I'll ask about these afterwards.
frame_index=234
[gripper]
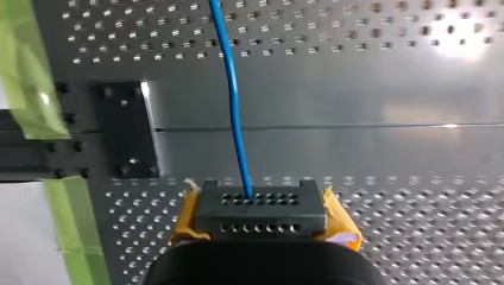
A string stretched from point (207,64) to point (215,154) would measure 88 mm.
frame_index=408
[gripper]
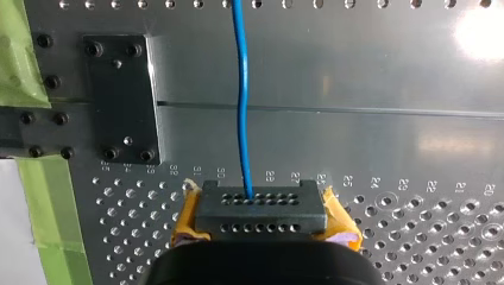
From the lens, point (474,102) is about 240 mm away.
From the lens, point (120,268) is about 345 mm away.
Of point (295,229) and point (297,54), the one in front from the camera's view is point (295,229).
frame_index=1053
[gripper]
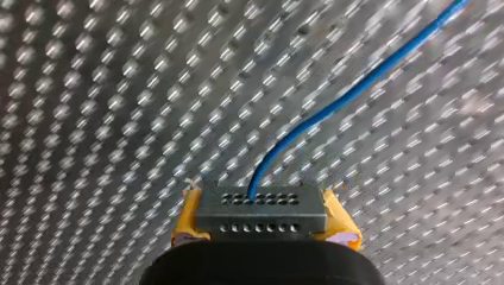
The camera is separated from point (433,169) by 241 mm.
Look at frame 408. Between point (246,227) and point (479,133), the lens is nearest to point (246,227).
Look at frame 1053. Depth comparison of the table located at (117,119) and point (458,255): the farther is point (458,255).
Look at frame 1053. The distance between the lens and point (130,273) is 337 mm.
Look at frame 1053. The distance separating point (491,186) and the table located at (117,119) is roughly 256 mm.
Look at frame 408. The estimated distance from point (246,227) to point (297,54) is 166 mm.
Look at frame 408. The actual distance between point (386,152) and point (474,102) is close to 65 mm.
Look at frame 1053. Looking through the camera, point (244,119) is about 228 mm away.
